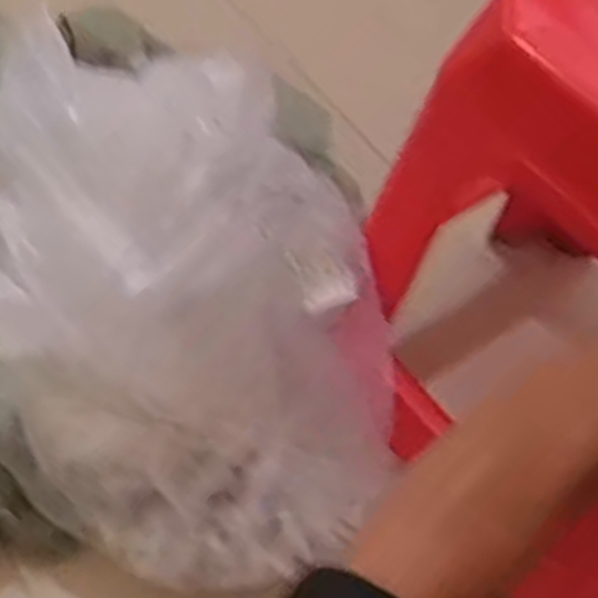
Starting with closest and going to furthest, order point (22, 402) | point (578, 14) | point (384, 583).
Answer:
point (384, 583) → point (578, 14) → point (22, 402)

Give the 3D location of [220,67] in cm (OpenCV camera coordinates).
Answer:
(-6.3, -18.5, 75.2)

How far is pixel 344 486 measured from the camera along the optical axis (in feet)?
2.639

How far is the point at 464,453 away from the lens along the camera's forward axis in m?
0.352

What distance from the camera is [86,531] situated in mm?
787

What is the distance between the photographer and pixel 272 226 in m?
0.713

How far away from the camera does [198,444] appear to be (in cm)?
80.0

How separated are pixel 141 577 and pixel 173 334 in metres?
0.217

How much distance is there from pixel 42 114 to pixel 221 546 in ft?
1.244

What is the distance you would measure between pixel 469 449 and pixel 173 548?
491 millimetres

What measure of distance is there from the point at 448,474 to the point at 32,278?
445mm

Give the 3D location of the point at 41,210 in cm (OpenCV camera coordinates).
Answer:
(-19.8, -6.8, 71.4)

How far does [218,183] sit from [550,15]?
0.254 m

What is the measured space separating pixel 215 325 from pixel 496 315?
545 mm

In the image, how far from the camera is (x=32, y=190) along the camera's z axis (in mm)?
718

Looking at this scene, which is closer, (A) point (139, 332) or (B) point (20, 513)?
(A) point (139, 332)

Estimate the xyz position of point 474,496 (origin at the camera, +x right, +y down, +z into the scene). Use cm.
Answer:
(6.2, 7.0, 35.1)

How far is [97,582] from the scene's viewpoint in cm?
82.3

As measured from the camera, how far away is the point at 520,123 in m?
0.594

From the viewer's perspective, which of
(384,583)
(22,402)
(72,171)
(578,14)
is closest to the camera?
(384,583)

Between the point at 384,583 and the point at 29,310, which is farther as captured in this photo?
the point at 29,310

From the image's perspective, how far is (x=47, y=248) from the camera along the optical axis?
70.9 cm
